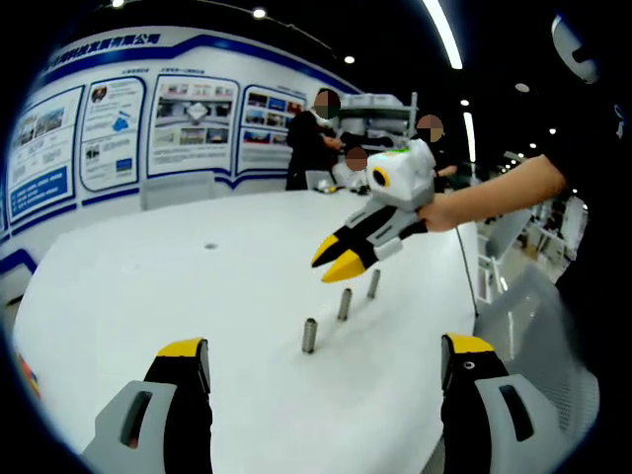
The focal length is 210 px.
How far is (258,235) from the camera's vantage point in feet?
1.977

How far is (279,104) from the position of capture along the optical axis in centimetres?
216.4

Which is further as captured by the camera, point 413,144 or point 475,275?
point 475,275

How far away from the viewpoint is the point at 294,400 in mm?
182

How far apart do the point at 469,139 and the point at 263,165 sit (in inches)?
164.85

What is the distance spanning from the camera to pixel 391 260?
54.6 centimetres

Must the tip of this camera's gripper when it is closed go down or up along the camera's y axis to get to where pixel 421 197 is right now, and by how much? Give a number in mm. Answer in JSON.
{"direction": "up", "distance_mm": 111}

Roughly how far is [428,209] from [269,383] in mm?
285

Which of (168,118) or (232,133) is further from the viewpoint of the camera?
(232,133)

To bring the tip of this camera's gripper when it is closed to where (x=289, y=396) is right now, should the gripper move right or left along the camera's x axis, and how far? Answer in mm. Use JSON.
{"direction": "left", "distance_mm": 39}

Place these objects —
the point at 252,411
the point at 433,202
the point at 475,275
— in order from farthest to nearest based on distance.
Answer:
the point at 475,275 > the point at 433,202 > the point at 252,411

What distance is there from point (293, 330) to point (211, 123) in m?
2.217

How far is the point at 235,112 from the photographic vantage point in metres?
1.813

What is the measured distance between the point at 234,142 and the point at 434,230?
2.297 metres

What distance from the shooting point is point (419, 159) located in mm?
200

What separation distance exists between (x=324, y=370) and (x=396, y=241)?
18.0 cm

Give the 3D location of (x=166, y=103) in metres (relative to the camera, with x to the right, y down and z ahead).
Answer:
(-1.458, -1.307, 1.229)

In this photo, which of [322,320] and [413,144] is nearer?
[413,144]

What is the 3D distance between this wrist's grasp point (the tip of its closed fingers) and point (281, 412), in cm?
14.0

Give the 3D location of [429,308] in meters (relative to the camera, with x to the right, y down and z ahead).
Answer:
(0.212, 0.131, 0.358)

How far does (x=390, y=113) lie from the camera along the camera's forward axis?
2192mm

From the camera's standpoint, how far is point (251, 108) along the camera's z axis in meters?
1.927

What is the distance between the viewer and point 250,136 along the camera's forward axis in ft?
6.822

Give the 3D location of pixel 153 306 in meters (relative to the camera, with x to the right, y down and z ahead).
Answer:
(-0.287, 0.111, 0.261)

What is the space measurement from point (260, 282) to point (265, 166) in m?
2.303

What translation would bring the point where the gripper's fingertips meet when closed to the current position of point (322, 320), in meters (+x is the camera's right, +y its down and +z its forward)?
(-0.002, 0.065, 0.199)

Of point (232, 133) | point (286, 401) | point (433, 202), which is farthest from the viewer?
point (232, 133)
